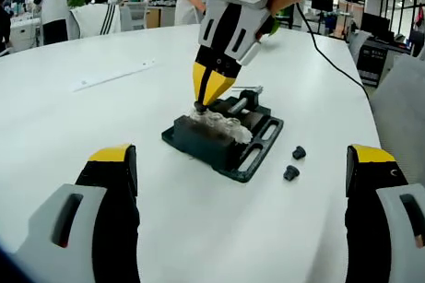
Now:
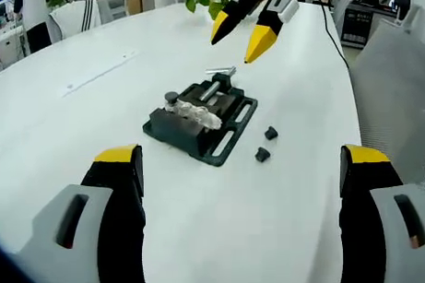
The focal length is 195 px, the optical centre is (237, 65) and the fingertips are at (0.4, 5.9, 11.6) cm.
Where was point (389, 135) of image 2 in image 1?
[409, 159]
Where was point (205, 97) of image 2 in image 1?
[233, 111]
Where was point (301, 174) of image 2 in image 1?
[329, 194]
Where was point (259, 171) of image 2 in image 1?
[287, 190]
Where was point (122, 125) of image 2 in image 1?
[137, 129]
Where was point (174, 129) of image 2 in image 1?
[199, 139]
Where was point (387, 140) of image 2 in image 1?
[408, 164]
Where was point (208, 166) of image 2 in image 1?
[233, 181]
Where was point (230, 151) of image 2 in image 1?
[257, 168]
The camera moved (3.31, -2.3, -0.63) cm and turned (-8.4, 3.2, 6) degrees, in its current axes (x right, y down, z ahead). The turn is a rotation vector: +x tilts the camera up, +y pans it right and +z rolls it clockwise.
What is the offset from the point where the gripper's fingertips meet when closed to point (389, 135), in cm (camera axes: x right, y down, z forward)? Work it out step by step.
Same point in image 1: (409, 159)
Lens distortion: too large to triangulate
Depth by eye ≈ 22.3 cm
Right of the camera ≈ 23.8 cm
Down from the camera ≈ 11.0 cm
From the fingertips = (right, down, depth) - fingertips = (23.8, 11.0, 22.3) - (0.4, 5.9, 11.6) = (23.4, 5.1, 10.7) cm
Between the fingers? no
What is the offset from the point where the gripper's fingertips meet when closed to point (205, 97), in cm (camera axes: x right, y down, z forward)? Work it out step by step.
Same point in image 1: (233, 111)
Lens distortion: small
With the camera's turn undone = (233, 111) rotated by (8.4, -3.2, -6) degrees = (226, 82)
Shift in x = 226 - 205 = 21 px
Pixels from centre = 226 - 237 = -11 px
Depth = (focal length × move right - pixels from centre × move ahead) / shift = (195 × 3.31 - (-11) × (-0.63)) / 21 = (645.45 - 6.93) / 21 = 638.52 / 21 = 30.4 cm
Right of the camera ≈ -5.2 cm
Down from the camera ≈ 5.1 cm
From the fingertips = (right, down, depth) - fingertips = (-5.2, 5.1, 30.4) - (0.4, 5.9, 11.6) = (-5.6, -0.8, 18.8) cm
Between the fingers? no
